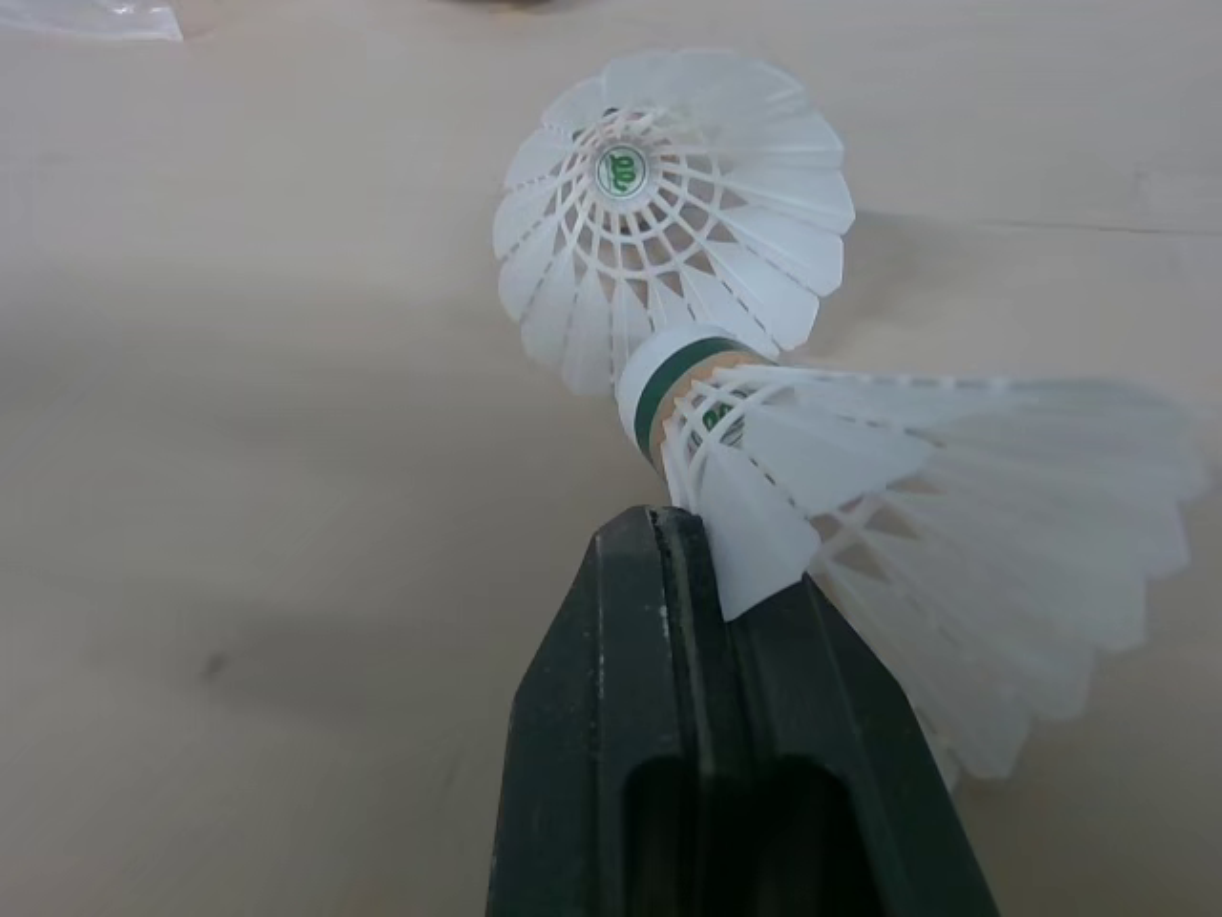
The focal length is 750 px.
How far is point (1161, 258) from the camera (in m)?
0.171
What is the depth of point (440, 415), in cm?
15.1
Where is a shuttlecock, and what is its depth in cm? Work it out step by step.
Pixel: (676, 190)
Endpoints: (498, 253), (838, 173)
Apparent size = √((838 − 498)² + (253 − 173)²) = 349 px
Physical size ≈ 6.9 cm
Distance from the camera = focal length × physical size / apparent size = 750 × 6.9 / 349 = 14.8 cm
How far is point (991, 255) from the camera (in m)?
0.173
